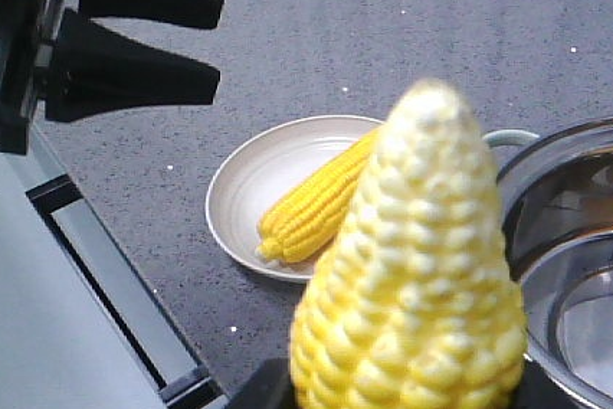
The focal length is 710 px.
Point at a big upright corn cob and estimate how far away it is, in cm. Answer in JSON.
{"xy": [406, 343], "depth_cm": 9.7}
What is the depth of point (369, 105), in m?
0.716
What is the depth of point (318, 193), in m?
0.557
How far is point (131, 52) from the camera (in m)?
0.319
